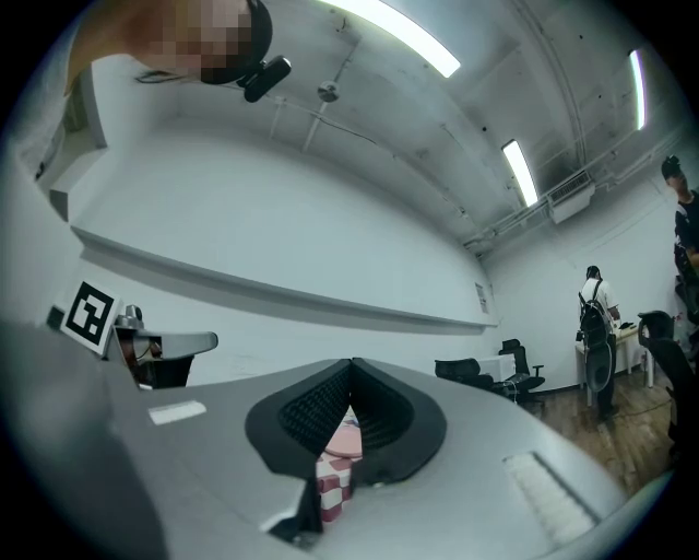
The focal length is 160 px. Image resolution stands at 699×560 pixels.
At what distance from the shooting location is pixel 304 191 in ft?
4.280

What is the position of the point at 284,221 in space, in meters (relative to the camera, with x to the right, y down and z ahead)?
(-0.488, -0.388, 1.095)

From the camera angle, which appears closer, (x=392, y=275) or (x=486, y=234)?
(x=392, y=275)

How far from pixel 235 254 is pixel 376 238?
1.155m

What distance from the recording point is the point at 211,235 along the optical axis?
0.795 m

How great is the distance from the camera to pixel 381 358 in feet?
4.017

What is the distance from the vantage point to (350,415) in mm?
839

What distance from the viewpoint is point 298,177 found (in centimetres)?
134.1

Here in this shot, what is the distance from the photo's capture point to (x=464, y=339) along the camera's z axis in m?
1.960

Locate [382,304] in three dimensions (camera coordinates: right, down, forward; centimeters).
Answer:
(23.0, 22.1, 123.1)

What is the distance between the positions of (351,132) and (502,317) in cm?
389.2

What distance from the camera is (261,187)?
3.619 feet

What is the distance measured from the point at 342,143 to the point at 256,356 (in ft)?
6.901

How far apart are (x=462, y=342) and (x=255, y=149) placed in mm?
3317

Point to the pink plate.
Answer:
(345,439)

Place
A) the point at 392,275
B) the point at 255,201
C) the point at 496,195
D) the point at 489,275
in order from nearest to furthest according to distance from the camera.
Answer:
the point at 255,201, the point at 392,275, the point at 496,195, the point at 489,275

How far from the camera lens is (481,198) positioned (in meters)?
2.103

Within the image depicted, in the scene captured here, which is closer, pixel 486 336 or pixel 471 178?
pixel 471 178
